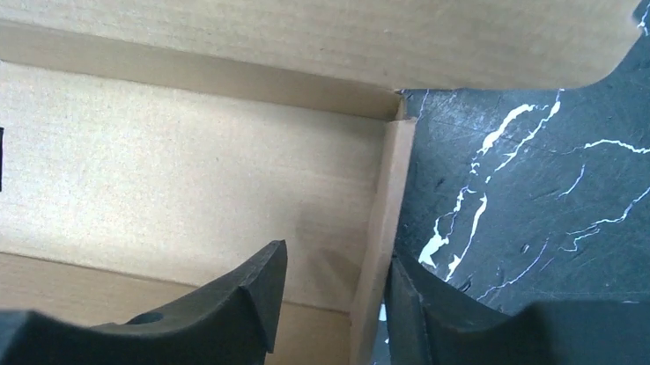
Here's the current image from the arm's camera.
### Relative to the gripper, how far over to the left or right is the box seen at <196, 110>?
Left by 5.8 centimetres.

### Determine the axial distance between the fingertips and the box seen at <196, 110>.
Around 5.4 centimetres.

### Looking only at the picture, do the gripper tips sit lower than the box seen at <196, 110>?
Yes.

